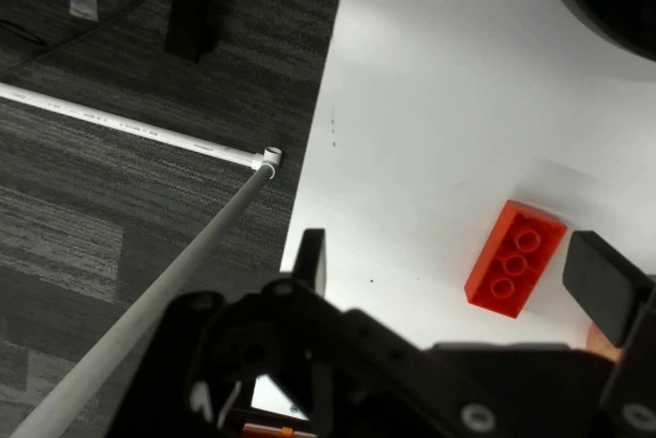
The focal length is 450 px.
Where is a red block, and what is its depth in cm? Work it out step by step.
Location: (526, 235)
Edges: (489, 309), (539, 210)
Apparent size = sqrt((539 - 489)^2 + (309 - 210)^2) = 111 px
Physical size ≈ 6.7 cm
Distance from the camera = focal length * physical size / apparent size = 450 * 6.7 / 111 = 27.2 cm
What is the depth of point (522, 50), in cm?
24.0
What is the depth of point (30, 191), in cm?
120.3
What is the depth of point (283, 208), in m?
1.17
